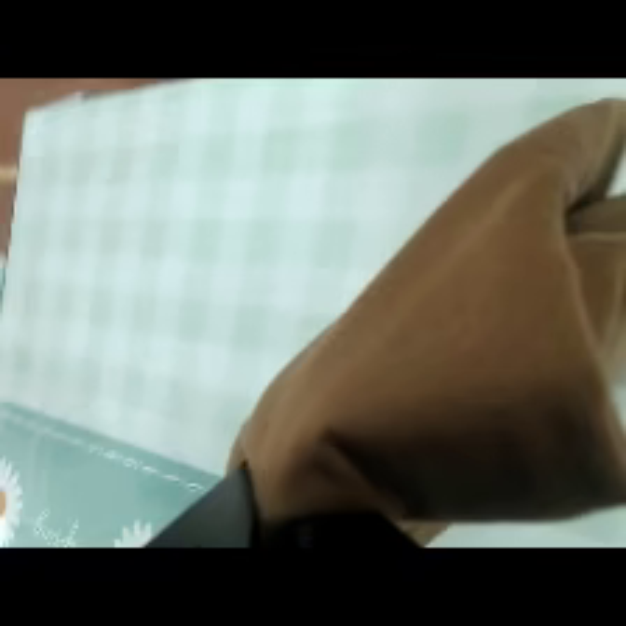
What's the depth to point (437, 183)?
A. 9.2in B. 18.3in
B. 18.3in

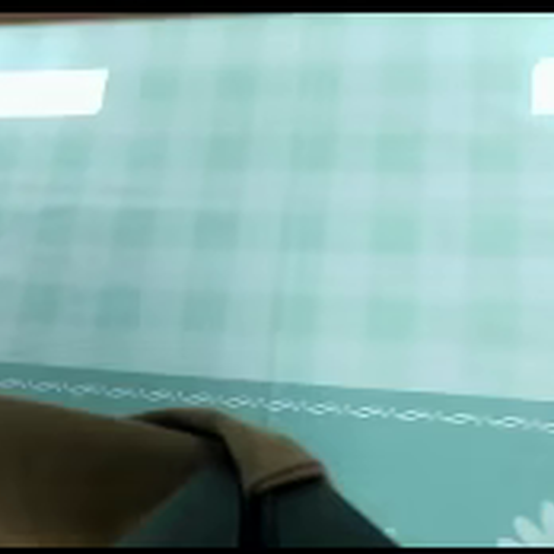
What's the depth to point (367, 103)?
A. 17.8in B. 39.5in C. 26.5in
C. 26.5in

